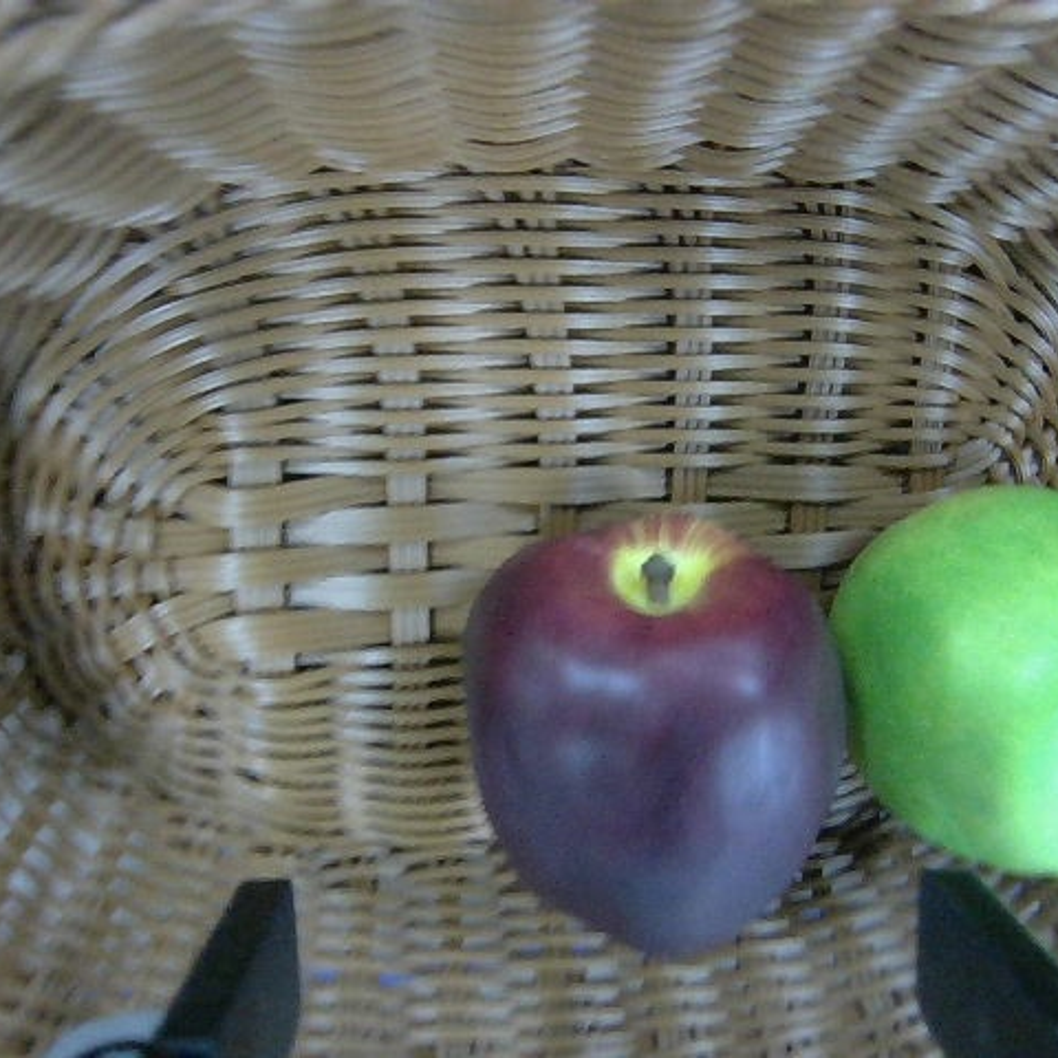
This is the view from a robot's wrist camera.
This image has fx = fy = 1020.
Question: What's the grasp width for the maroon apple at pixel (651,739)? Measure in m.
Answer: 0.072 meters.

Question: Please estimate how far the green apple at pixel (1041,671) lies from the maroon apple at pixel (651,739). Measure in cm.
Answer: 7.8 centimeters.

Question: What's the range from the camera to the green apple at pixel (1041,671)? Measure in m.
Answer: 0.195 meters.

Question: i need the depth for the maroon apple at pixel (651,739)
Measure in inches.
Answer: 7.2 inches.

